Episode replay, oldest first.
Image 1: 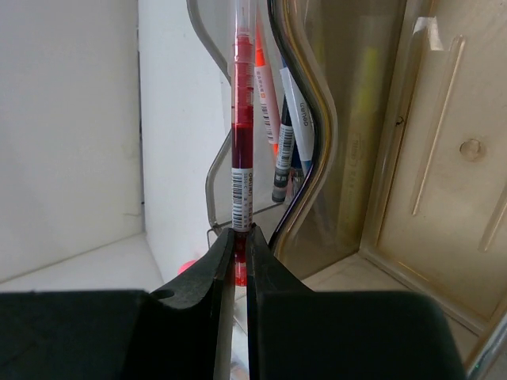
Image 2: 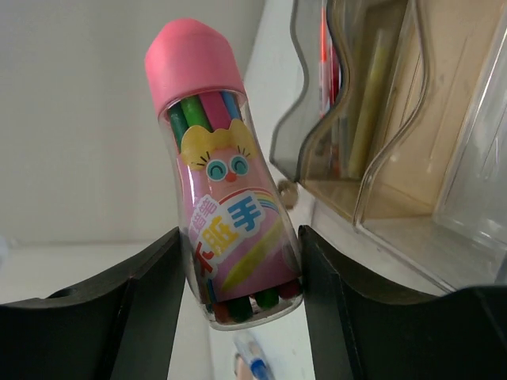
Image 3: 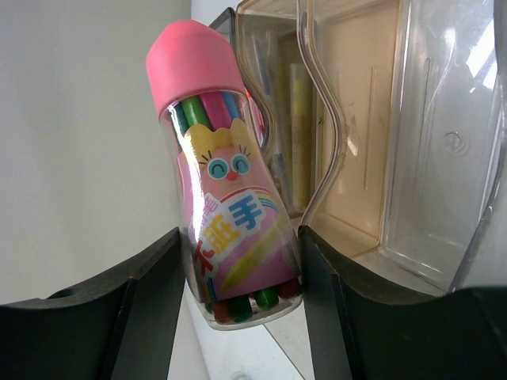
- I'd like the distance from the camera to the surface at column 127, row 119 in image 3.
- 601 millimetres
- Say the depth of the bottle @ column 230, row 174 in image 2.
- 121 millimetres
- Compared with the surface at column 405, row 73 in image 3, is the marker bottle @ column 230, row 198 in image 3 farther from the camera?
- no
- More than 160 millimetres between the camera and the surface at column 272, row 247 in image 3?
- no
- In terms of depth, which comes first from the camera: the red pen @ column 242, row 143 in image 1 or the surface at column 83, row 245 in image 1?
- the red pen @ column 242, row 143 in image 1
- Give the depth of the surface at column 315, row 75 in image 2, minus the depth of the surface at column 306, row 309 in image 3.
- 174 millimetres
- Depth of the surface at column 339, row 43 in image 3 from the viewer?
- 213 millimetres
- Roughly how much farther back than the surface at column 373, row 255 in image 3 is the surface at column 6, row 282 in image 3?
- 536 millimetres
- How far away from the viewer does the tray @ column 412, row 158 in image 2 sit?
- 229 millimetres
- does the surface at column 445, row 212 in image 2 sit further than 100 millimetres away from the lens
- yes
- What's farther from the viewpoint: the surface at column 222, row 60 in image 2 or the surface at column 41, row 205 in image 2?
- the surface at column 41, row 205 in image 2
